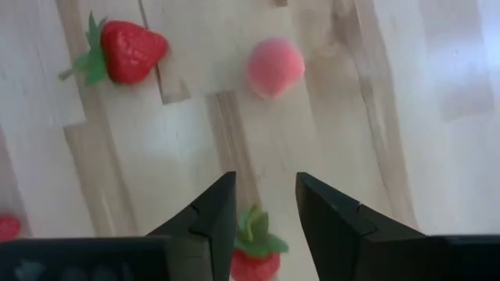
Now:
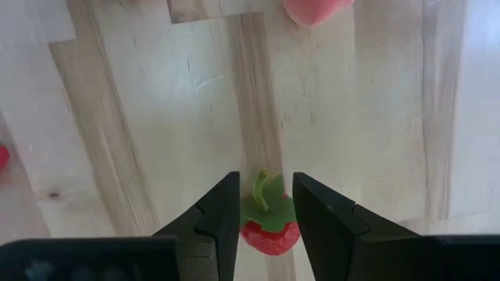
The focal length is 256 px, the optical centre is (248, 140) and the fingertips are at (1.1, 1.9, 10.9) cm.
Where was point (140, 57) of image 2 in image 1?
[138, 133]
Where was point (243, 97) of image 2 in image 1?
[223, 156]
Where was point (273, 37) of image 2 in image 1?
[244, 108]
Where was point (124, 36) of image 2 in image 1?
[126, 117]
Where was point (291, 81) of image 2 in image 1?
[263, 140]
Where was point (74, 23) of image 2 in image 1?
[85, 110]
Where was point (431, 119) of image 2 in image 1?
[385, 159]
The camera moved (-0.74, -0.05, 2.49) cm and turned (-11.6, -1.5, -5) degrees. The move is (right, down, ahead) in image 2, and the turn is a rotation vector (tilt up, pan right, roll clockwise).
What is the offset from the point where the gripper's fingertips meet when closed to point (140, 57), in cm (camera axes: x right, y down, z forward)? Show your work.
Same point in image 1: (138, 133)
Lens distortion: small
Without the rotation = (138, 133) rotated by (11.6, 1.5, 5) degrees = (146, 71)
Disparity in y = 71 - 57 = 14 px
Pixels from centre = 71 - 140 = -69 px
Depth = (focal length * move down - pixels from centre * move ahead) / disparity = (256 * (-0.05) - (-69) * 2.49) / 14 = (-12.8 - (-171.81)) / 14 = 159.01 / 14 = 11.4 cm
Right of the camera = (x - centre x) * depth / focal length = (140 - 248) * 11.4 / 256 = -4.8 cm
Down from the camera = (y - centre y) * depth / focal length = (57 - 140) * 11.4 / 256 = -3.7 cm
From the fingertips = (right, down, depth) - fingertips = (-4.8, -3.7, 11.4) - (1.1, 1.9, 10.9) = (-5.9, -5.6, 0.5) cm
If I closed now, would that point be between the fingertips? no
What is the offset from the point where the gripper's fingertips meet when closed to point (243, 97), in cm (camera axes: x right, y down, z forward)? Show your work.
Same point in image 1: (223, 156)
Lens distortion: small
Without the rotation = (223, 156) rotated by (11.6, 1.5, 5) degrees = (231, 102)
Disparity in x = 231 - 243 = -12 px
Pixels from centre = 231 - 248 = -17 px
Depth = (focal length * move right - pixels from centre * move ahead) / disparity = (256 * (-0.74) - (-17) * 2.49) / (-12) = (-189.44 - (-42.33)) / (-12) = -147.11 / (-12) = 12.3 cm
Right of the camera = (x - centre x) * depth / focal length = (243 - 248) * 12.3 / 256 = -0.2 cm
Down from the camera = (y - centre y) * depth / focal length = (97 - 140) * 12.3 / 256 = -2.1 cm
From the fingertips = (right, down, depth) - fingertips = (-0.2, -2.1, 12.3) - (1.1, 1.9, 10.9) = (-1.3, -4.0, 1.4) cm
If I closed now, would that point be between the fingertips? no
